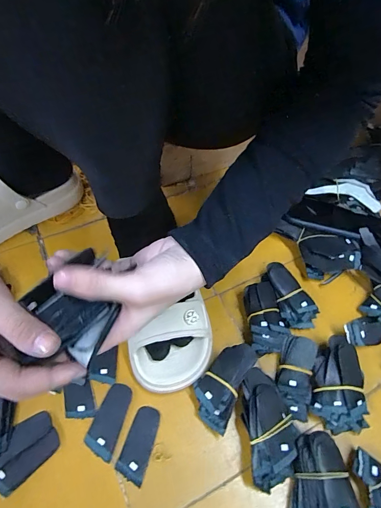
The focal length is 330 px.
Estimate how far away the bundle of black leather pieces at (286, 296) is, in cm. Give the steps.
Opposite edges: (266, 267), (313, 325)
Real span ≈ 10.3 cm
Apparent span = √((313 - 266)² + (325 - 267)²) = 75 px
Distance from the camera = focal length · real span / apparent span = 330 · 10.3 / 75 = 45.3 cm
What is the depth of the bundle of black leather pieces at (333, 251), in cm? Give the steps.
Opposite edges: (299, 252), (361, 252)
Real span ≈ 9.3 cm
Apparent span = 361 - 299 = 62 px
Distance from the camera = focal length · real span / apparent span = 330 · 9.3 / 62 = 49.5 cm
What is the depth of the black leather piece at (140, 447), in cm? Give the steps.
Opposite edges: (151, 407), (127, 481)
Real span ≈ 8.7 cm
Apparent span = √((151 - 127)² + (481 - 407)²) = 78 px
Distance from the camera = focal length · real span / apparent span = 330 · 8.7 / 78 = 36.8 cm
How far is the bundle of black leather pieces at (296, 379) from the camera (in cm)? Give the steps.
Opposite edges: (304, 336), (293, 418)
Real span ≈ 10.2 cm
Apparent span = √((304 - 293)² + (418 - 336)²) = 83 px
Distance from the camera = focal length · real span / apparent span = 330 · 10.2 / 83 = 40.6 cm
